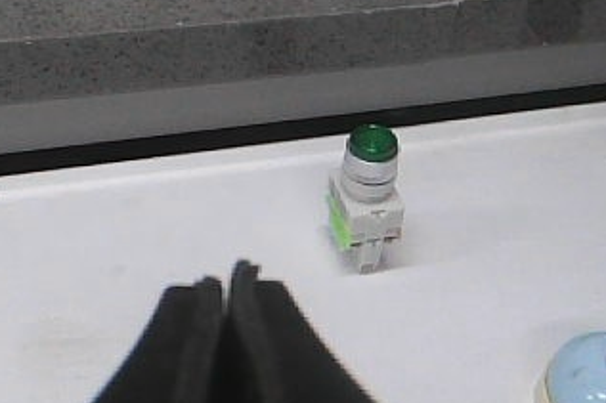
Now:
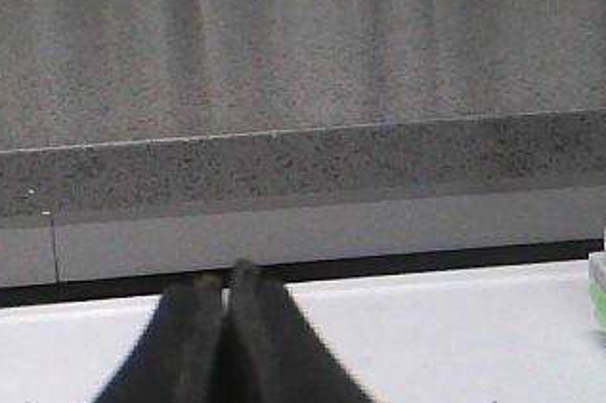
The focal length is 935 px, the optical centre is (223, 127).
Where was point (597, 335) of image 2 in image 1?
[329, 234]
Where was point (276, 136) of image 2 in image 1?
[29, 43]
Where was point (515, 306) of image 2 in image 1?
[262, 198]
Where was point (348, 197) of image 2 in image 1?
[108, 94]
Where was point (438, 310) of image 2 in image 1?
[192, 204]
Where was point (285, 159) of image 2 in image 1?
[40, 64]
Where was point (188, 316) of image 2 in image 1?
on the gripper
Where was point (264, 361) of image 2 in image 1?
on the gripper
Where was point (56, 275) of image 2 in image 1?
out of view
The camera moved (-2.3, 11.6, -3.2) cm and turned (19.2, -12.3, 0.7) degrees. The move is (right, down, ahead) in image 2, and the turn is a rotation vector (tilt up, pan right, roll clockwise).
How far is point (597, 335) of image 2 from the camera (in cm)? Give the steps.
Same point in image 1: (329, 234)
Lens distortion: small
With the camera's turn undone = (329, 234) rotated by (-19.2, 12.3, -0.7) degrees = (570, 592)
Shift in y = 592 - 335 = 257 px
Pixels from centre = 592 - 127 = 465 px
Depth = (focal length × move down - pixels from centre × move ahead) / shift = (935 × 11.6 - 465 × (-3.2)) / 257 = (10846 - (-1488)) / 257 = 12334 / 257 = 48.0 cm
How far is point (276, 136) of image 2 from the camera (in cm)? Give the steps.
Same point in image 1: (29, 43)
Lens distortion: small
With the camera's turn undone = (29, 43) rotated by (-19.2, 12.3, -0.7) degrees = (233, 362)
Shift in y = 362 - 136 = 226 px
Pixels from centre = 362 - 127 = 235 px
Depth = (focal length × move down - pixels from centre × move ahead) / shift = (935 × 11.6 - 235 × (-3.2)) / 226 = (10846 - (-752)) / 226 = 11598 / 226 = 51.3 cm
